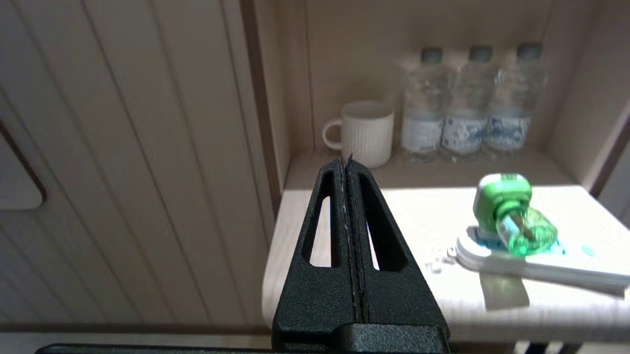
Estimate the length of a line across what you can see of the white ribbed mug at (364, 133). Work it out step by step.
Physical size ≈ 12.1 cm
Opposite edges: (322, 130), (392, 135)
Apparent size = √((392 - 322)² + (135 - 130)²) = 70 px
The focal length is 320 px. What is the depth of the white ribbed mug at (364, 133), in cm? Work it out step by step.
Distance = focal length · physical size / apparent size = 320 · 12.1 / 70 = 55.3 cm
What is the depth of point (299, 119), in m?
0.60
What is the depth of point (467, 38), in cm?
51.0
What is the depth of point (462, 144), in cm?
53.5
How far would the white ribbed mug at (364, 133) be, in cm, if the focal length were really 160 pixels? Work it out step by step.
Distance = focal length · physical size / apparent size = 160 · 12.1 / 70 = 27.7 cm
